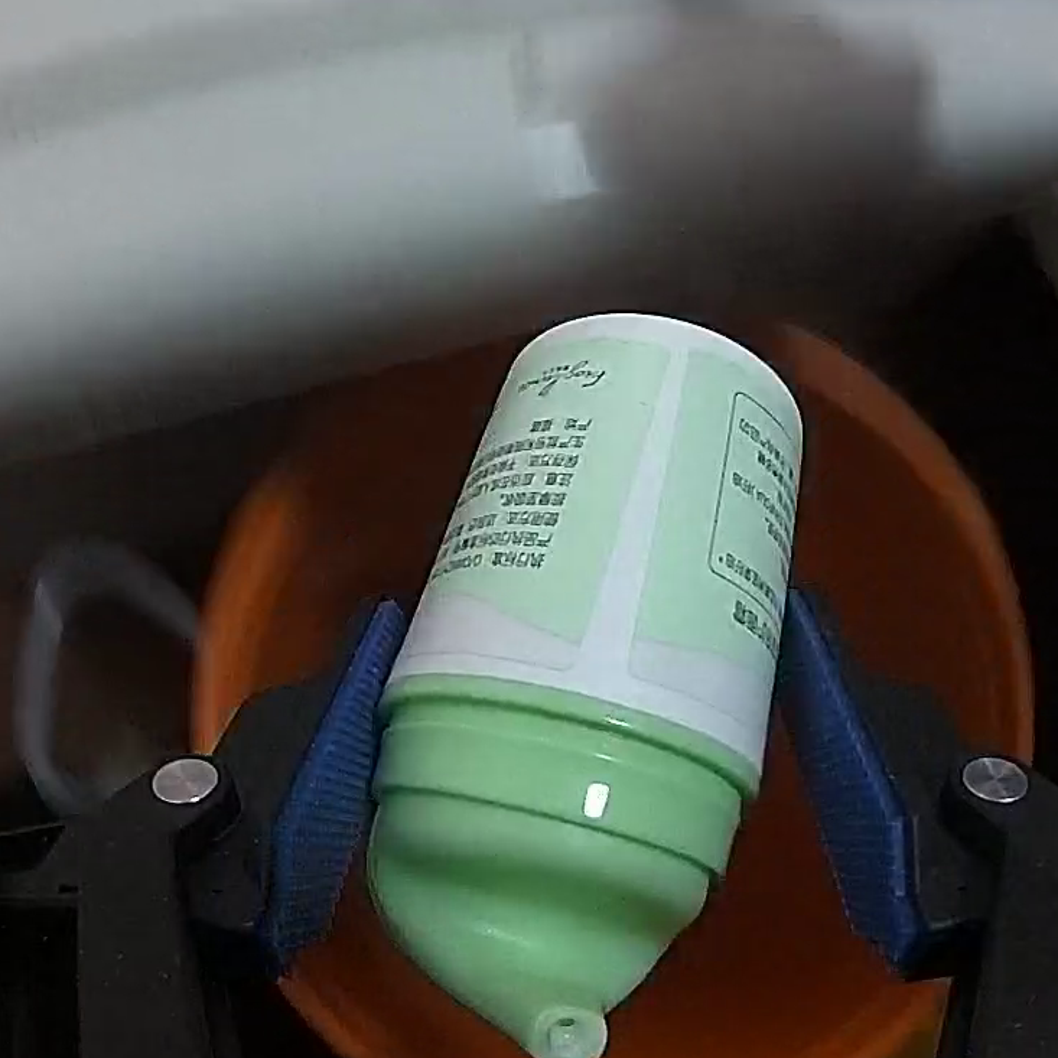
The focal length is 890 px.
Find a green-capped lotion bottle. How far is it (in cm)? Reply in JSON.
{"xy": [611, 615], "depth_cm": 9.5}
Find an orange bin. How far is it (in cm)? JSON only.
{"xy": [962, 599], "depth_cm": 26.6}
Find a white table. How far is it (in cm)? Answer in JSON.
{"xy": [153, 110], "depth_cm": 16.9}
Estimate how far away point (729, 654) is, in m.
0.098
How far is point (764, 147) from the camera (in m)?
0.194
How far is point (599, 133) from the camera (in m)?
0.186
